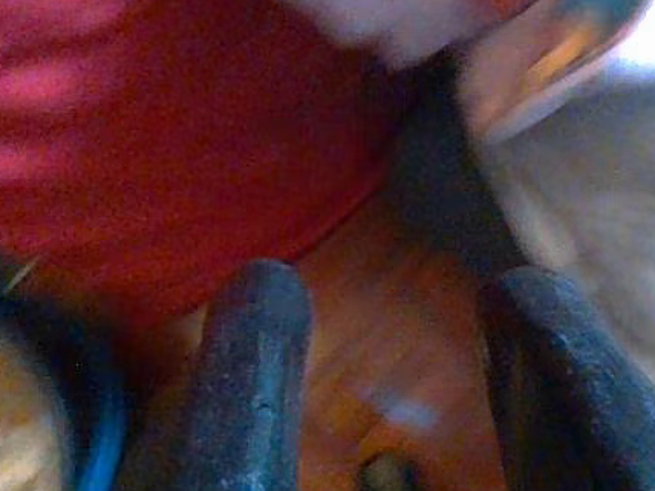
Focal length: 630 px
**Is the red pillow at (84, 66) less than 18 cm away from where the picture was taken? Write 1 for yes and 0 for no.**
0

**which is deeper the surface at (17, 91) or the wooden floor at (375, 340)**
wooden floor at (375, 340)

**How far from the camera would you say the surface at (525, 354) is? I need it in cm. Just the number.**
7.8

